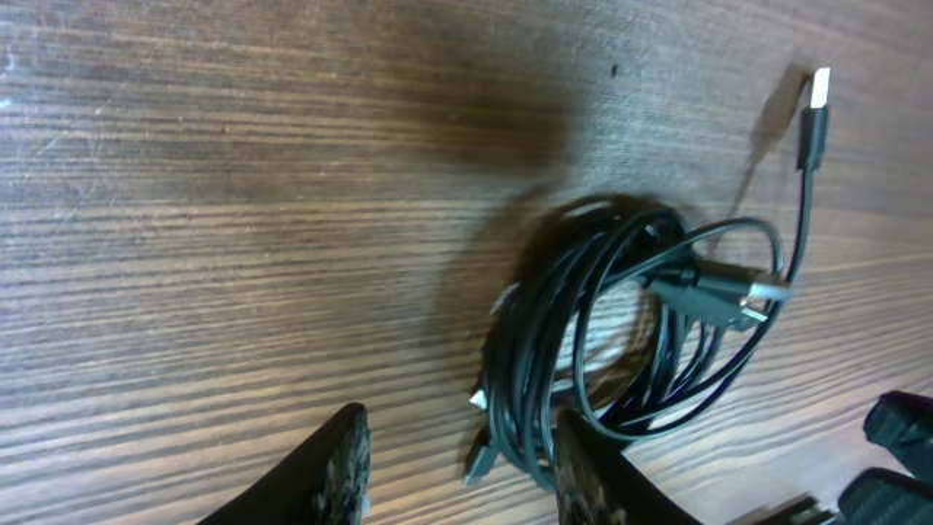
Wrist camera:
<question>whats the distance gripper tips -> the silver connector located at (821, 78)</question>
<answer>181 mm</answer>
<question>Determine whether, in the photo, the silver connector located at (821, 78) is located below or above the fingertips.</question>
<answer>above</answer>
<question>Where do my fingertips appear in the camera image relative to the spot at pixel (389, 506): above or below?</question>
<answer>above</answer>
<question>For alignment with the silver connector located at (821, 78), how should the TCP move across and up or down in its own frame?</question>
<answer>right by 130 mm / up by 58 mm</answer>
